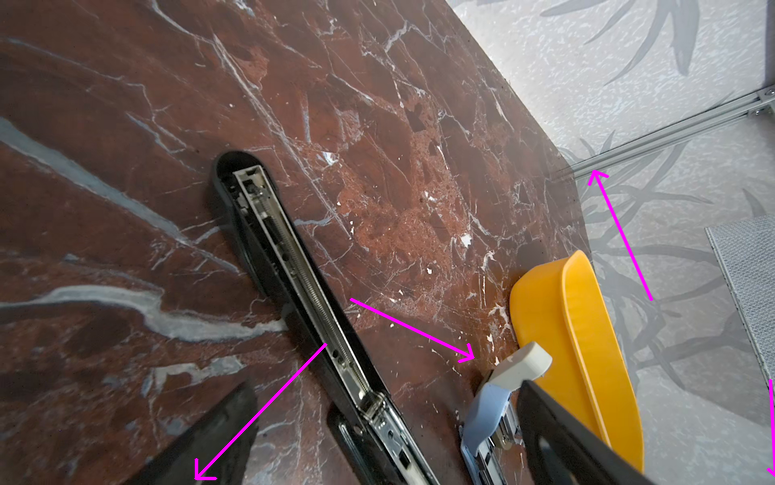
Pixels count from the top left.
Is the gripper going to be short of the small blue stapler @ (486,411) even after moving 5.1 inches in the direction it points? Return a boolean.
false

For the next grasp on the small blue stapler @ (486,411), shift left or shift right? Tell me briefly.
Right for the small blue stapler @ (486,411).

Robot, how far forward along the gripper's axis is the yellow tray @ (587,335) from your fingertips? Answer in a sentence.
It's 8.9 inches.

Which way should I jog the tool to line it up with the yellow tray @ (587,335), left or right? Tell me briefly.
Looks like right.

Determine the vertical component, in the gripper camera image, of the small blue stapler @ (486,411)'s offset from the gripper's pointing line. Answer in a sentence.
Jog 3.5 inches down.

